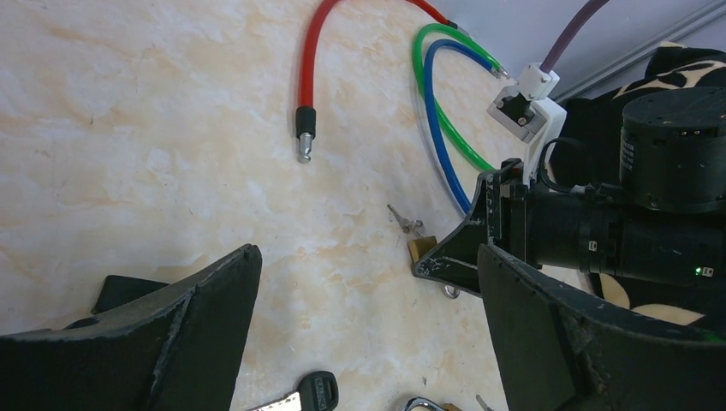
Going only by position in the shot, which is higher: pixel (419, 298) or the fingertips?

the fingertips

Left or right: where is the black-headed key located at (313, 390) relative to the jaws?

left

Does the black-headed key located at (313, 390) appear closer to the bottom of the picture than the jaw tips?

yes

